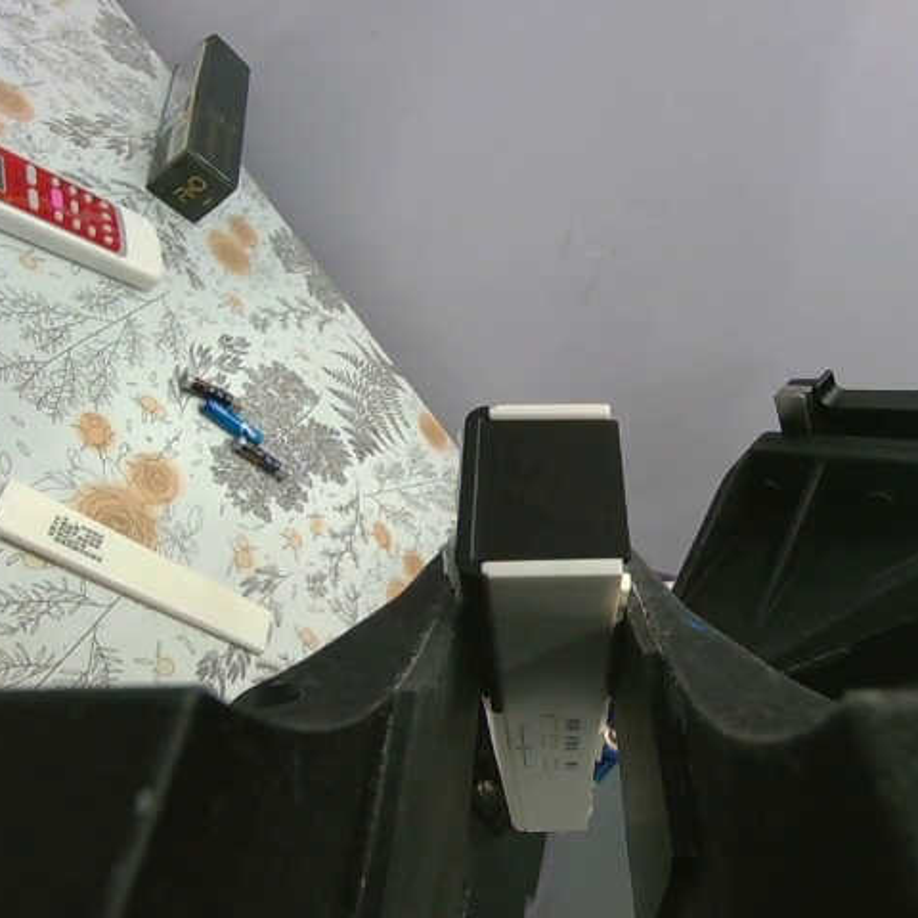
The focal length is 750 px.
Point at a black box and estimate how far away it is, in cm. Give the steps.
Pixel: (197, 152)
Edge pixels: (163, 119), (241, 136)
Apparent size = √((241 - 163)² + (136 - 119)²) = 80 px
Physical size ≈ 5.8 cm
Depth = focal length × physical size / apparent size = 750 × 5.8 / 80 = 54.4 cm
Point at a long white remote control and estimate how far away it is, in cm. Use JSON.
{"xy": [27, 201], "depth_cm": 40.9}
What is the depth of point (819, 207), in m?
0.667
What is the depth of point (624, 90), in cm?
64.5
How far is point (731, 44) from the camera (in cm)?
62.0
